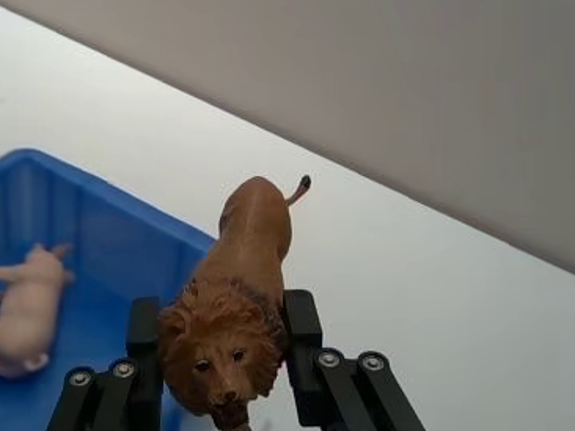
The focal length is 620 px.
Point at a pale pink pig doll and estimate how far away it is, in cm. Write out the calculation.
Location: (21, 334)
Edge pixels: (12, 266), (12, 376)
Size in pixels = 376 − 266 = 110 px
Physical size ≈ 6.1 cm
Depth = focal length × physical size / size in pixels = 620 × 6.1 / 110 = 34.4 cm
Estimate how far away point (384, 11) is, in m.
0.483
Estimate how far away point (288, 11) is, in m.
0.530
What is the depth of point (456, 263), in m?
0.461
